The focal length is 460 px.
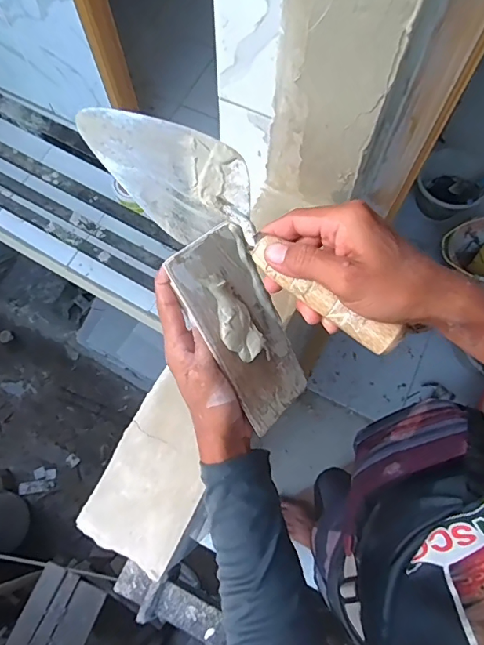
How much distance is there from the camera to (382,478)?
1.895ft

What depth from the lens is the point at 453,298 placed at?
310 mm

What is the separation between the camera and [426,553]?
0.411 meters

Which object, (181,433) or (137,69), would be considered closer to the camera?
(181,433)

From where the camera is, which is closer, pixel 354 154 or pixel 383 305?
pixel 383 305

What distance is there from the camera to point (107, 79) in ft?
5.440

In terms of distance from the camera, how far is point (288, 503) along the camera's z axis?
1.370 metres

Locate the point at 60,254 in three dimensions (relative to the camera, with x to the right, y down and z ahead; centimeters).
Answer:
(-73.4, -27.5, 185.0)

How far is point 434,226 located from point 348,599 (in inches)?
55.49

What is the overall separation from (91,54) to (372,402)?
1.515 m

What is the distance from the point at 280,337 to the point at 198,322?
95 millimetres

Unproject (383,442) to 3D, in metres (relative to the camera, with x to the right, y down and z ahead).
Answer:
(0.186, 0.158, 0.602)

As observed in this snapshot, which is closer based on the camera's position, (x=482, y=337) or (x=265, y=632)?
(x=482, y=337)

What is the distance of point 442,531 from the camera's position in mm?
423

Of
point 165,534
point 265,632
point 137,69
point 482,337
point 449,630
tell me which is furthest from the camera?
point 137,69

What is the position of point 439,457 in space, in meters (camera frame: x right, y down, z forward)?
(0.243, 0.166, 0.563)

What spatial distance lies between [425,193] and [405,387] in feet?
2.261

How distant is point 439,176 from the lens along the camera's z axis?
1.723 metres

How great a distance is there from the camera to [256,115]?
58.3cm

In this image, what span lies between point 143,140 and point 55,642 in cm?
272.5

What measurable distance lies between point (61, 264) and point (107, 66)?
0.752 metres

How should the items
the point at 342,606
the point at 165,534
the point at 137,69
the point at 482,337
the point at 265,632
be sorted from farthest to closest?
the point at 137,69, the point at 342,606, the point at 165,534, the point at 265,632, the point at 482,337

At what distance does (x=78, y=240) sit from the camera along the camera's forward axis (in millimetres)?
1623
